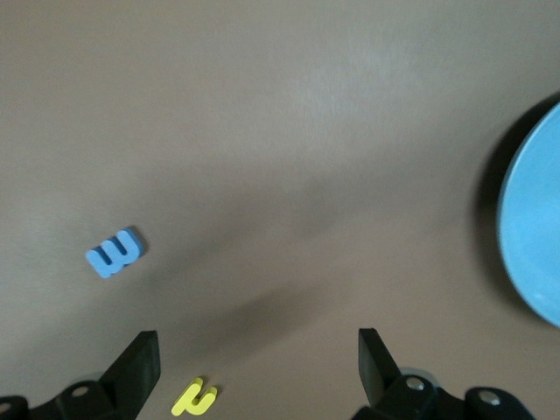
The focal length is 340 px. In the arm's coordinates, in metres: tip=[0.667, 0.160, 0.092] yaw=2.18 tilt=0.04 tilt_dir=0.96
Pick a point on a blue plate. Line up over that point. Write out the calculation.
Blue plate: at (529, 197)
Spot straight below the gripper: (264, 270)
Offset right in the picture ≈ 0.201 m
Offset up in the picture ≈ 0.054 m
Picture right, in the arm's axes = (cos(yaw), sin(yaw)) = (cos(2.18), sin(2.18)) = (-0.572, 0.820)
Picture up, in the arm's axes = (-sin(yaw), cos(yaw)) = (-0.820, -0.572)
Move = offset right · picture right + offset up · picture up = 0.201 · (-0.572, 0.820) + 0.054 · (-0.820, -0.572) = (-0.159, 0.134) m
New position = tip + move = (0.667, 0.160) + (-0.159, 0.134) = (0.508, 0.294) m
Length of the move = √((-0.159)² + 0.134²) = 0.208 m
Lined up before moving (within 0.02 m)? 0.208 ≥ 0.02, so no
